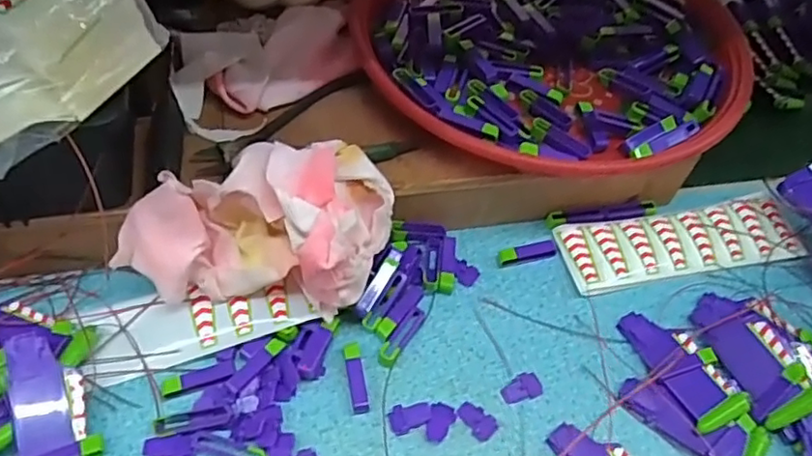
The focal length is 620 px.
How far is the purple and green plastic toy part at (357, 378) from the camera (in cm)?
39.8
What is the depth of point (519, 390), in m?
0.41
